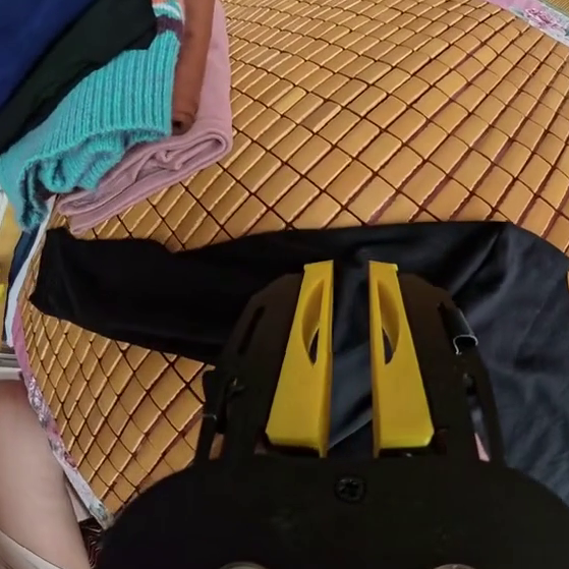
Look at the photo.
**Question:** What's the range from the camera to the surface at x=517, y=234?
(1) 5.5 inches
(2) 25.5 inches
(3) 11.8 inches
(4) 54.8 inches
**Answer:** (1) 5.5 inches

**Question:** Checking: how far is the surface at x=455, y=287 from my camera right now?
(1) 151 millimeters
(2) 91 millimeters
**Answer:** (1) 151 millimeters

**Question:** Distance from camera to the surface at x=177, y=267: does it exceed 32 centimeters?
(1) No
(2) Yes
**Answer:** (1) No

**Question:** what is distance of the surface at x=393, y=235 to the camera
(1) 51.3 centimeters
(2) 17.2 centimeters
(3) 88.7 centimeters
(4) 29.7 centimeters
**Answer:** (2) 17.2 centimeters

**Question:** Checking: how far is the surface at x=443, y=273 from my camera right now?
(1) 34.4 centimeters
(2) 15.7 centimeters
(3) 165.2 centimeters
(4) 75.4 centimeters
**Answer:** (2) 15.7 centimeters

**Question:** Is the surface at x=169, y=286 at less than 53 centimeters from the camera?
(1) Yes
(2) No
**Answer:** (1) Yes

